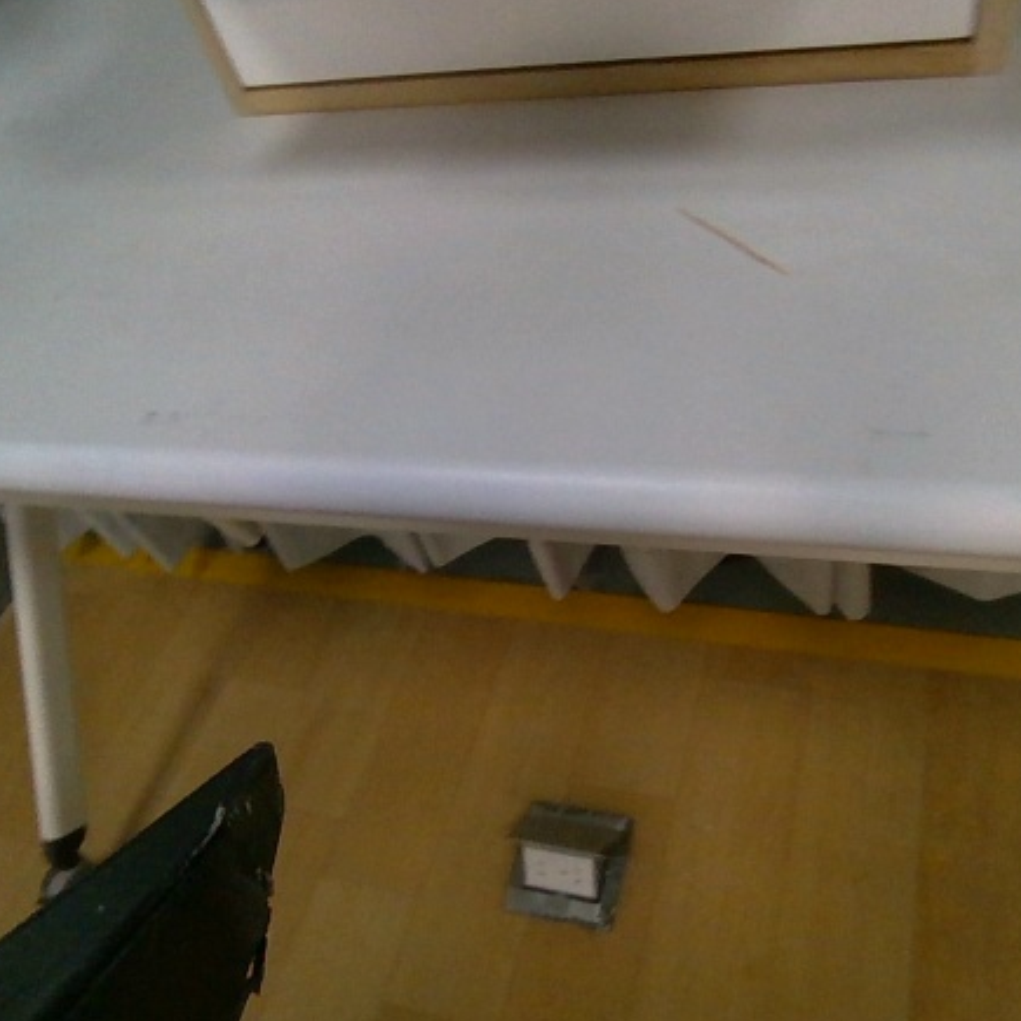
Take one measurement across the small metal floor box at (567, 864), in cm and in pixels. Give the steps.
Physical size ~ 10.5 cm
Endpoints: (517, 855), (623, 874)
Size in pixels = sqrt((623 - 517)**2 + (874 - 855)**2) = 108 px
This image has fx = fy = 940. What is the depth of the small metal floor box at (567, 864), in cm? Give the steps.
Distance from the camera = focal length * physical size / size in pixels = 940 * 10.5 / 108 = 91.4 cm
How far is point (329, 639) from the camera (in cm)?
105.9
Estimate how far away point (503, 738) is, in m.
0.985
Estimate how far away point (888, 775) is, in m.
0.916
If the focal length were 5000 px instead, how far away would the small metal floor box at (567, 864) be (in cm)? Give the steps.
Distance from the camera = focal length * physical size / size in pixels = 5000 * 10.5 / 108 = 486.1 cm
